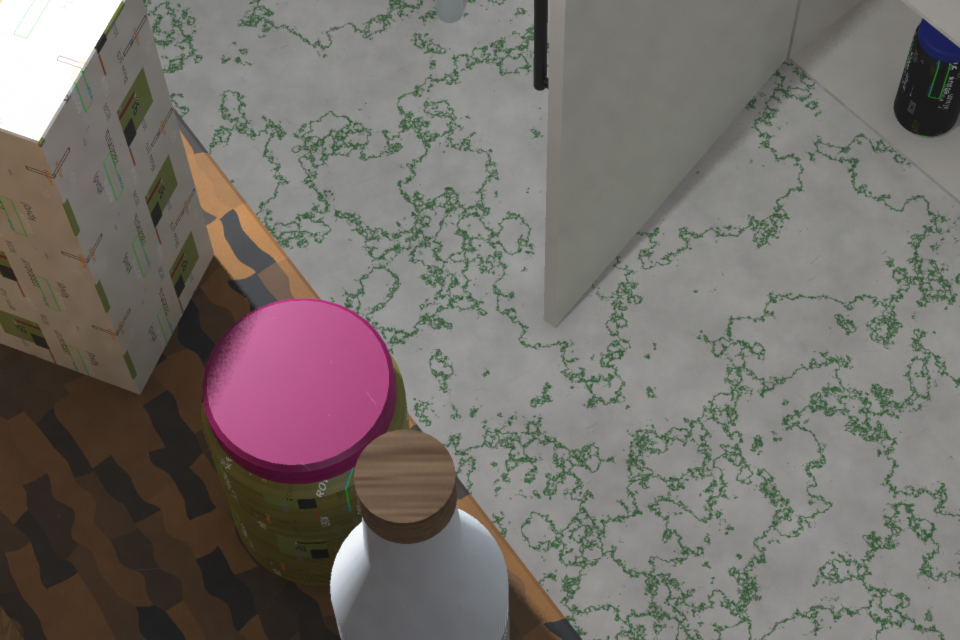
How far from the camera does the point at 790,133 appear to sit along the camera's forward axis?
2032mm

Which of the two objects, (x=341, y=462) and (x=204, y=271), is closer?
(x=341, y=462)

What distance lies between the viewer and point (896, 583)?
180.8 centimetres

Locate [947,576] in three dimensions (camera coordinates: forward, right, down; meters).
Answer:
(1.810, 0.425, 0.233)

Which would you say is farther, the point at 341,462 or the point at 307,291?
the point at 307,291

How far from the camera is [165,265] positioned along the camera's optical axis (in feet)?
2.738

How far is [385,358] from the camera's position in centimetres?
73.1

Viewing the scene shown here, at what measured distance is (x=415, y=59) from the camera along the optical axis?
2082 mm

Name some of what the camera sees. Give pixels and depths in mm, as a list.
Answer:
- jar (298, 427): 719 mm

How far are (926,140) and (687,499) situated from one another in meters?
0.466

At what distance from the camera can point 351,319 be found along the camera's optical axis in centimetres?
73.9

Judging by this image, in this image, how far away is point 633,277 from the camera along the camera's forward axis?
195.8 cm

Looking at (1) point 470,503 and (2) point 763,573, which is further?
(2) point 763,573

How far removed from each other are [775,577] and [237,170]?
67.7cm

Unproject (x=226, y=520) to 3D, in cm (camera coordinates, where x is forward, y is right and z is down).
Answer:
(83.1, -10.6, 8.4)

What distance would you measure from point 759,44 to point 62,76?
1.345m

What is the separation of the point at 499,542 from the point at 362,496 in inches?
9.67

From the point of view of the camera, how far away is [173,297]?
857 millimetres
